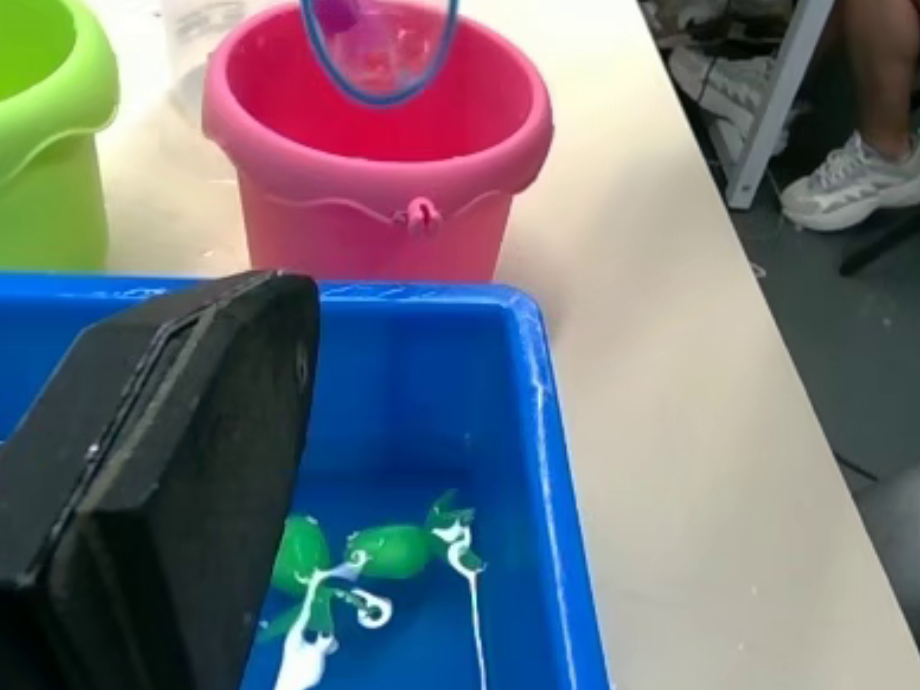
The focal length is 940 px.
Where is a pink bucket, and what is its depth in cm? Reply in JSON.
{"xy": [356, 190], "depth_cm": 25.4}
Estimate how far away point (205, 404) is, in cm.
6.6
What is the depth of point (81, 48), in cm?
28.5
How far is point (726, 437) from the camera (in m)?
0.35
